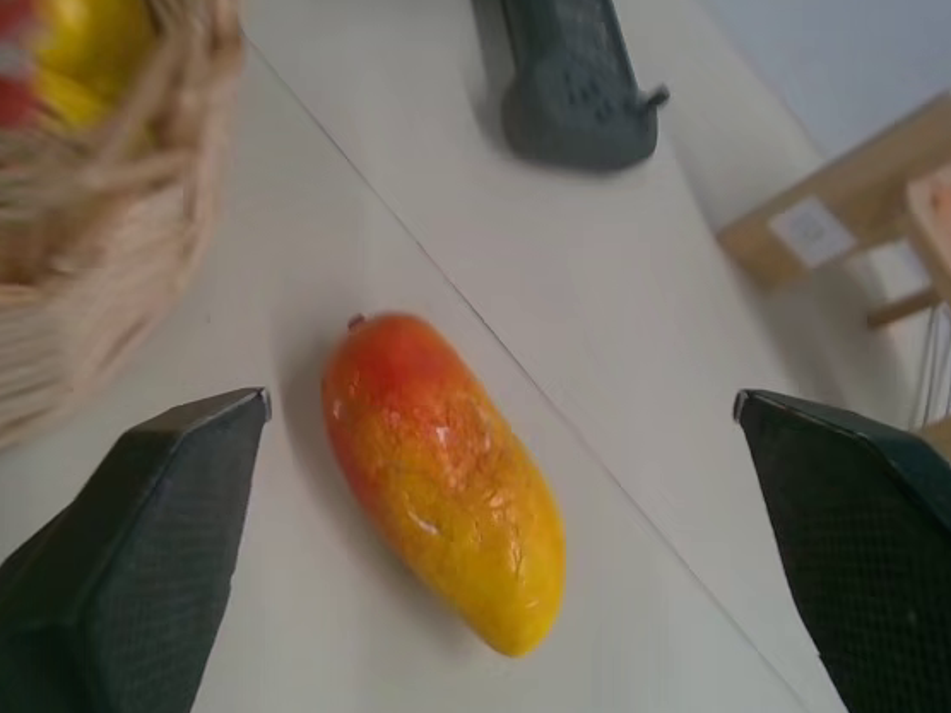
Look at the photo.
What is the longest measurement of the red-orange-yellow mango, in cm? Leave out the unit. 11.3
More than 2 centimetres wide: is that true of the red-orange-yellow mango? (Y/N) Y
